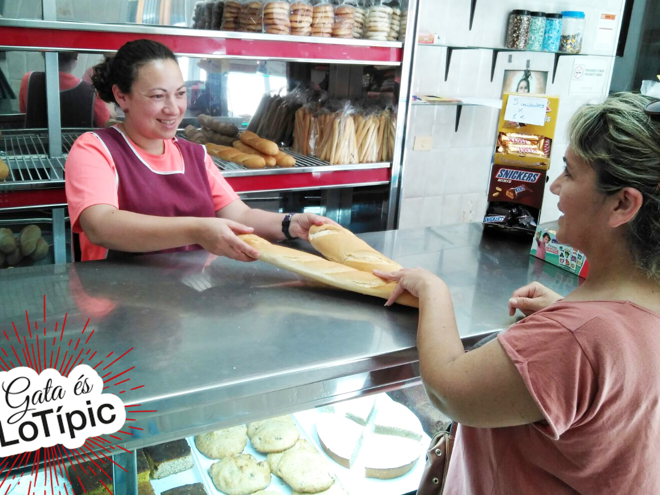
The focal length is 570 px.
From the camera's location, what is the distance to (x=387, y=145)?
3.03 m

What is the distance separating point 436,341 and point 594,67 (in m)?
3.84

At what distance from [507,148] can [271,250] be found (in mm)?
812

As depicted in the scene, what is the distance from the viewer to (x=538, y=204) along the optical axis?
1770 millimetres

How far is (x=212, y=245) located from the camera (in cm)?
145

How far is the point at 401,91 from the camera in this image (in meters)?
2.87

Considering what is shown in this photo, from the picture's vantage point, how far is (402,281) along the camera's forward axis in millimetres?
1239

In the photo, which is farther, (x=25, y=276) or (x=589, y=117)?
(x=25, y=276)

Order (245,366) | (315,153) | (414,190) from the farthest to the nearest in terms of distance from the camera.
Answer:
(414,190) → (315,153) → (245,366)

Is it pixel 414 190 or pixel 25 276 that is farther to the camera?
pixel 414 190

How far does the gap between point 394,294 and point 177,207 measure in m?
0.96

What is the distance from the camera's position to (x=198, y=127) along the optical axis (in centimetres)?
290

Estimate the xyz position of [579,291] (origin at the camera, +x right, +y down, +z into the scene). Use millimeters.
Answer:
(414, 74, 952)

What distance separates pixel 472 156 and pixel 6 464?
11.6ft

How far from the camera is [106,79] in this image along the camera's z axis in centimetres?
189

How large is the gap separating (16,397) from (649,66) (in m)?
4.53

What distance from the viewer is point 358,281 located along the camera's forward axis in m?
1.31

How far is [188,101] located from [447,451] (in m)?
2.17

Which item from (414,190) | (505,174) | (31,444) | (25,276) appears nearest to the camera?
(31,444)

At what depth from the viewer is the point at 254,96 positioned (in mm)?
2988

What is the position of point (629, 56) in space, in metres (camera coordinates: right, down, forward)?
(2.17, -1.38, 4.15)

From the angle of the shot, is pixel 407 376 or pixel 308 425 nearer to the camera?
pixel 407 376

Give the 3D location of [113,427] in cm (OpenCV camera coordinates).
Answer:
(-33, 27, 86)
